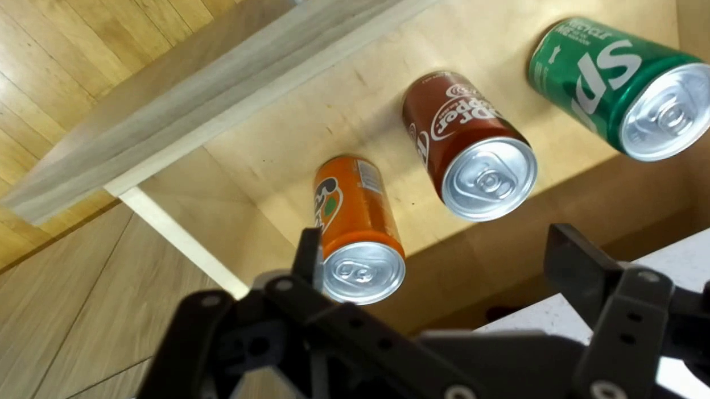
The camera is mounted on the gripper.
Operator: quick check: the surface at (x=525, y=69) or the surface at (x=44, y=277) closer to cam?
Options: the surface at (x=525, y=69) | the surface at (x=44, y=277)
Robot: the surface at (x=525, y=69)
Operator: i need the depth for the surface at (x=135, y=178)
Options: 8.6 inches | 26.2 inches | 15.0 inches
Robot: 8.6 inches
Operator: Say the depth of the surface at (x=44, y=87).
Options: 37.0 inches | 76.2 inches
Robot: 37.0 inches
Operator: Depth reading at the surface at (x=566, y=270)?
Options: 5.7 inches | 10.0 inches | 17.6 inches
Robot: 5.7 inches
